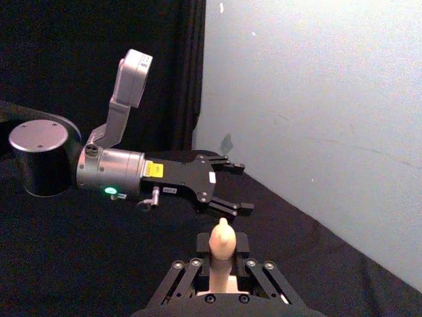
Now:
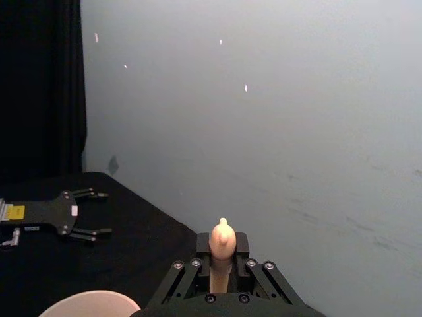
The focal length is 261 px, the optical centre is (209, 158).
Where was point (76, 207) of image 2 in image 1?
[213, 173]
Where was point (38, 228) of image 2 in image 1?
[176, 190]
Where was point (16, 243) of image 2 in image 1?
[156, 202]
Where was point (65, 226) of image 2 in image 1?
[204, 193]
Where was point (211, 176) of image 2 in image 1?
[363, 160]
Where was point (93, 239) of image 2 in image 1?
[235, 213]
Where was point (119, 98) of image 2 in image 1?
[242, 70]
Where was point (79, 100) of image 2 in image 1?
[196, 77]
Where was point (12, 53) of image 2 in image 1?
[144, 29]
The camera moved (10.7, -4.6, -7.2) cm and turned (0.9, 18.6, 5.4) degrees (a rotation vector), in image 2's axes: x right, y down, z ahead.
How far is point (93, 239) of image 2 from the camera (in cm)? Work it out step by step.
In image 1: (235, 213)
Lens distortion: small
With the camera's turn undone = (235, 213) rotated by (-0.9, -18.6, -5.4) degrees = (155, 220)
Shift in x = 155 − 93 = 62 px
Pixels from centre = 155 − 209 = -54 px
Depth = (focal length × move right − pixels from centre × move ahead) / shift = (261 × 10.7 − (-54) × (-7.2)) / 62 = (2792.7 − 388.8) / 62 = 2403.9 / 62 = 38.8 cm
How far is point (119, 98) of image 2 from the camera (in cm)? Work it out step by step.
In image 1: (242, 70)
Lens distortion: small
With the camera's turn undone = (242, 70) rotated by (-0.9, -18.6, -5.4) degrees = (148, 74)
Shift in x = 148 − 119 = 29 px
Pixels from centre = 148 − 209 = -61 px
Depth = (focal length × move right − pixels from centre × move ahead) / shift = (261 × 10.7 − (-61) × (-7.2)) / 29 = (2792.7 − 439.2) / 29 = 2353.5 / 29 = 81.2 cm
